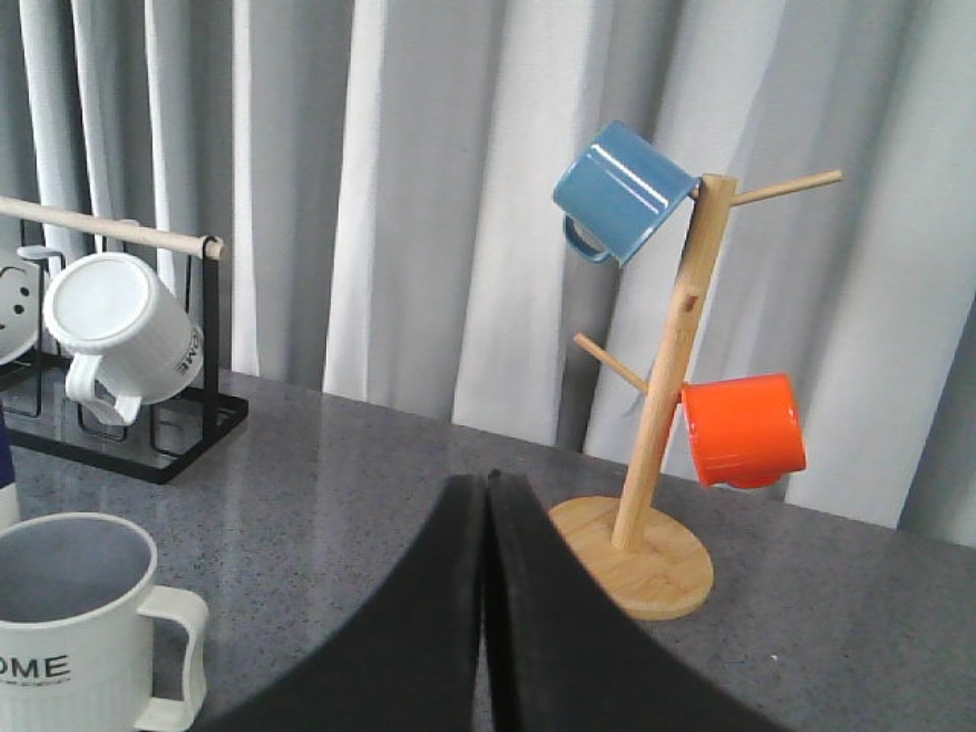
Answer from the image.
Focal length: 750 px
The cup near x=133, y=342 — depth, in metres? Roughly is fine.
about 0.52 metres
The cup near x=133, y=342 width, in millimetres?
about 116 millimetres
